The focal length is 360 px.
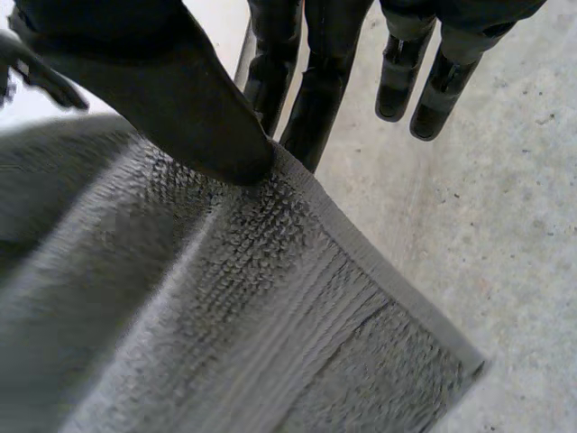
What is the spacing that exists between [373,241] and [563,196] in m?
0.311

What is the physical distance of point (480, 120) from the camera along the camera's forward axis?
61.8 cm

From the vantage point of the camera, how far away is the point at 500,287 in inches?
22.19

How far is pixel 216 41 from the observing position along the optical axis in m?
0.964

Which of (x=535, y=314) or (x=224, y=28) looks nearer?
(x=535, y=314)

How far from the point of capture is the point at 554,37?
570 millimetres

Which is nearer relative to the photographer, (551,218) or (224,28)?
(551,218)

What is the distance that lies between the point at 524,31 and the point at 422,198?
1.071 feet

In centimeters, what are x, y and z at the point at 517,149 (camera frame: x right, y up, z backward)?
(38.1, 10.5, -57.7)

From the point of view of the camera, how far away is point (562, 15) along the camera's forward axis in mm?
568

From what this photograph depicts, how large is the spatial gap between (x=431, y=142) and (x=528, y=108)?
0.516ft

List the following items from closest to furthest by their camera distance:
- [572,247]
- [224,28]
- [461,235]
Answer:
[572,247] → [461,235] → [224,28]

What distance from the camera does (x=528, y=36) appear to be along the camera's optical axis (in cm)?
59.2

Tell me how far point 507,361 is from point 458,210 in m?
0.248

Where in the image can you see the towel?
(180,343)

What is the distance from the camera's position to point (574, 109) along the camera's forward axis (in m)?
0.541

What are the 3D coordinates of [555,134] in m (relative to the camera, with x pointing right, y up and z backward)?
(0.423, 0.123, -0.550)

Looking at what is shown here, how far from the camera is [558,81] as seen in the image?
55.8cm
